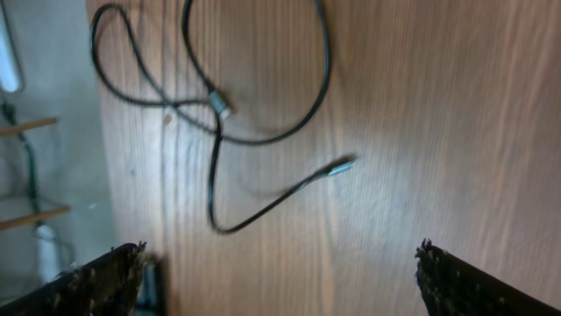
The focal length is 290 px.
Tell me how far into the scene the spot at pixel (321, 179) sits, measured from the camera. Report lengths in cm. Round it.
29 centimeters.
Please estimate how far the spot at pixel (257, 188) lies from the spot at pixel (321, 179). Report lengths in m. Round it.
Approximately 0.07 meters.
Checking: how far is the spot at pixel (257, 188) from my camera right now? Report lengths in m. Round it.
The camera is 0.31 meters from the spot at pixel (257, 188).
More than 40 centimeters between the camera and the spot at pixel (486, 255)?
no
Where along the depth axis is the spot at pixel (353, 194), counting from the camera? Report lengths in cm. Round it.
29 centimeters or so.
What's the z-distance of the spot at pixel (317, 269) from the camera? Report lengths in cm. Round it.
31 centimeters, roughly.
